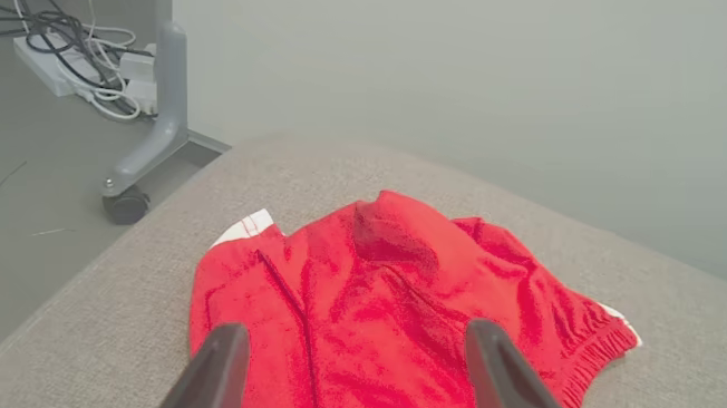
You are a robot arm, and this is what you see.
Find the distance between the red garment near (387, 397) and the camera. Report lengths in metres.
About 0.245 metres.
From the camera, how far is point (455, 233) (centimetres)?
Its depth is about 28.9 centimetres.
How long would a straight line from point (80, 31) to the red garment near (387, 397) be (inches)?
They're about 50.4 inches apart.
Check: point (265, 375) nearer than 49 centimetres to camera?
yes
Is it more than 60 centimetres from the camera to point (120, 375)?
no
